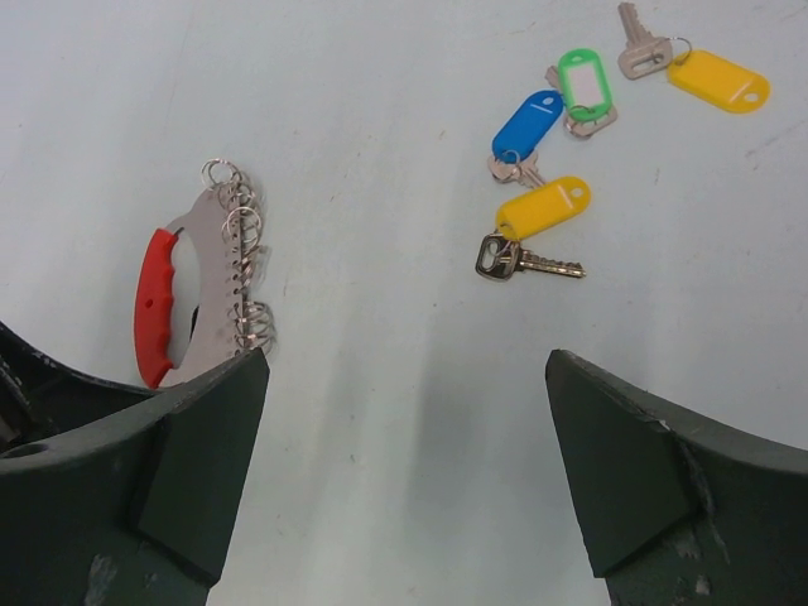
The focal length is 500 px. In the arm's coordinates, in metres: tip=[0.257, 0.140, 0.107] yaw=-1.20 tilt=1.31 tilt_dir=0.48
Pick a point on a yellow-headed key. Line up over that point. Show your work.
Yellow-headed key: at (532, 213)
Spot straight below the gripper: (486, 415)
Gap right in the picture ≈ 0.032 m
Gap up in the picture ≈ 0.096 m
Picture right, in the arm's axes = (cos(yaw), sin(yaw)) = (cos(-1.20), sin(-1.20)) = (0.362, -0.932)
Picture up, in the arm's axes = (-sin(yaw), cos(yaw)) = (0.932, 0.362)
Move = gap right × picture right + gap up × picture up = 0.032 × (0.362, -0.932) + 0.096 × (0.932, 0.362) = (0.101, 0.005) m
Goal = tip + move = (0.257, 0.140) + (0.101, 0.005) = (0.358, 0.145) m
Distance to move = √(0.101² + 0.005²) = 0.101 m
Lined up already (within 0.02 m)? 0.101 ≥ 0.02, so no
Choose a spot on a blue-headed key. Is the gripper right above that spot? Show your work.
Blue-headed key: at (537, 114)
Spot straight below the gripper: (486, 415)
Gap right in the picture ≈ 0.041 m
Gap up in the picture ≈ 0.157 m
Picture right, in the arm's axes = (cos(yaw), sin(yaw)) = (cos(-1.20), sin(-1.20)) = (0.362, -0.932)
Picture up, in the arm's axes = (-sin(yaw), cos(yaw)) = (0.932, 0.362)
Move = gap right × picture right + gap up × picture up = 0.041 × (0.362, -0.932) + 0.157 × (0.932, 0.362) = (0.161, 0.019) m
Goal = tip + move = (0.257, 0.140) + (0.161, 0.019) = (0.418, 0.159) m
Distance to move = √(0.161² + 0.019²) = 0.162 m
Lined up (within 0.02 m)? 0.162 ≥ 0.02, so no
